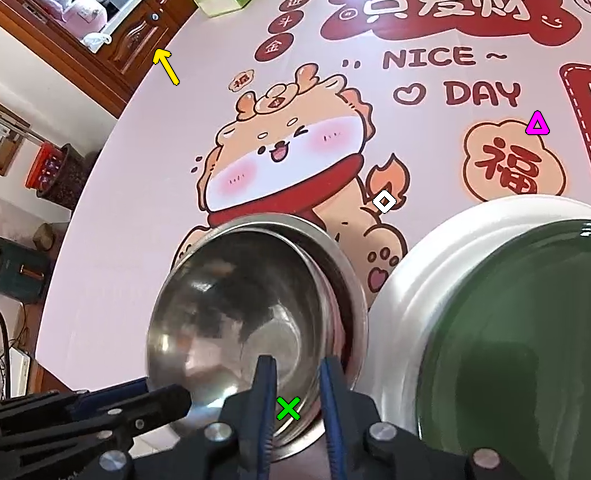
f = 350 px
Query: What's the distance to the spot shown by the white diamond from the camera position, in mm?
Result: Approx. 243 mm.
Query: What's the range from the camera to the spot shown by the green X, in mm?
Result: Approx. 157 mm.
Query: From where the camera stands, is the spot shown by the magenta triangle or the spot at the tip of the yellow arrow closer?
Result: The spot shown by the magenta triangle.
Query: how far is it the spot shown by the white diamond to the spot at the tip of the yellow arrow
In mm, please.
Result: Approx. 1612 mm.
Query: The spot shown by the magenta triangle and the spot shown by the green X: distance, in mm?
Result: Approx. 274 mm.
